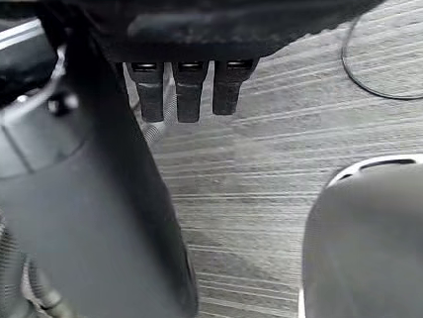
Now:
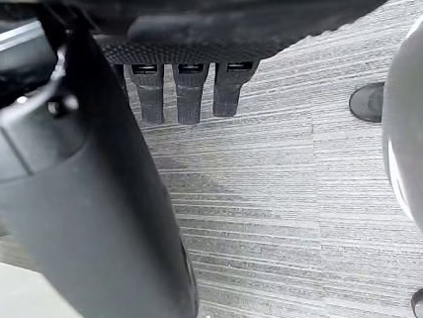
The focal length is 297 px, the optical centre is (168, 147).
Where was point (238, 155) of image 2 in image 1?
[284, 238]
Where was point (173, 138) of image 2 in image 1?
[205, 212]
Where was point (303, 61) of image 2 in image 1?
[359, 142]
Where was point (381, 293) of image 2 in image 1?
out of view
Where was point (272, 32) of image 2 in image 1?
on the gripper
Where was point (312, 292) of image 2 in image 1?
out of view
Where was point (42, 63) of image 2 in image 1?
on the gripper
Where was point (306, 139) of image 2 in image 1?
hidden
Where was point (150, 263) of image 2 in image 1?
on the gripper
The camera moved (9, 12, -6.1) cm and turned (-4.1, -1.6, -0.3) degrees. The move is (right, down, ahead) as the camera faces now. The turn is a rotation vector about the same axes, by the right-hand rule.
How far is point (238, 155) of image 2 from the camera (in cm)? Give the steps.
In image 1: (284, 238)
Lens distortion: small
With the camera's turn undone = (284, 238) rotated by (4.1, 1.6, 0.3) degrees = (291, 217)
Disparity in y = 217 - 155 = 62 px
Pixels from centre = 217 - 147 = 70 px
Depth = (focal length * move down - pixels from centre * move ahead) / disparity = (297 * 12 - 70 * (-6.1)) / 62 = (3564 - (-427)) / 62 = 3991 / 62 = 64.4 cm
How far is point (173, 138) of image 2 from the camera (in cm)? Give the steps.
In image 1: (205, 212)
Lens distortion: small
With the camera's turn undone = (205, 212) rotated by (4.1, 1.6, 0.3) degrees = (213, 190)
Disparity in y = 190 - 138 = 52 px
Pixels from centre = 190 - 147 = 43 px
Depth = (focal length * move down - pixels from centre * move ahead) / disparity = (297 * 12 - 43 * (-6.1)) / 52 = (3564 - (-262.3)) / 52 = 3826.3 / 52 = 73.6 cm
